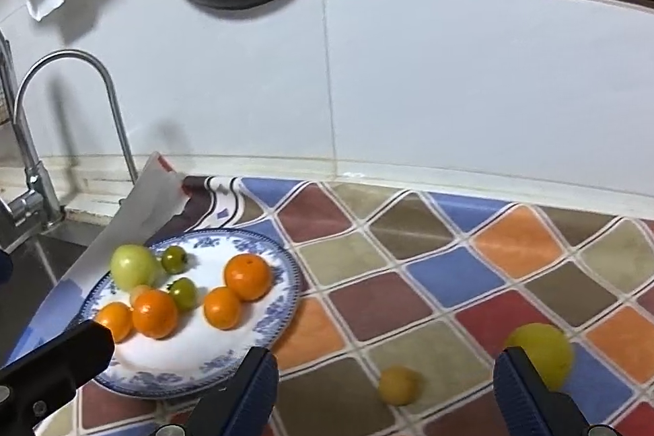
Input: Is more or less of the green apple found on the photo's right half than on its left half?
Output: less
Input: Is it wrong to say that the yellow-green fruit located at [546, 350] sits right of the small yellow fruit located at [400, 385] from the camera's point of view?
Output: no
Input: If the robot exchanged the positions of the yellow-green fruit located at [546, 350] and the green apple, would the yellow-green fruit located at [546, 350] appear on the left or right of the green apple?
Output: left
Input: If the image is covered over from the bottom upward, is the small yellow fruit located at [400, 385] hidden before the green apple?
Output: yes
